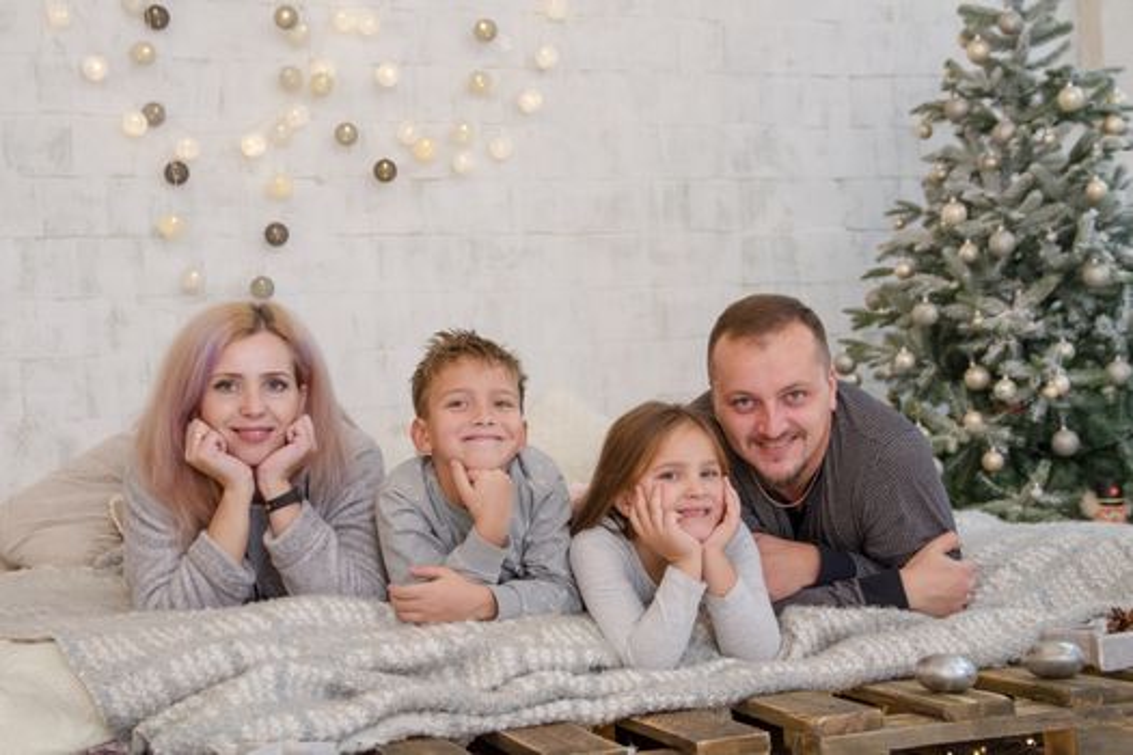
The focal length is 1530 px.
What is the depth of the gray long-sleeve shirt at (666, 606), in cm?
212.1
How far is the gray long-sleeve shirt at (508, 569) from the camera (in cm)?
229.1
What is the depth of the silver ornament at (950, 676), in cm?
189.8
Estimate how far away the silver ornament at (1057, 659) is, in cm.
196.3
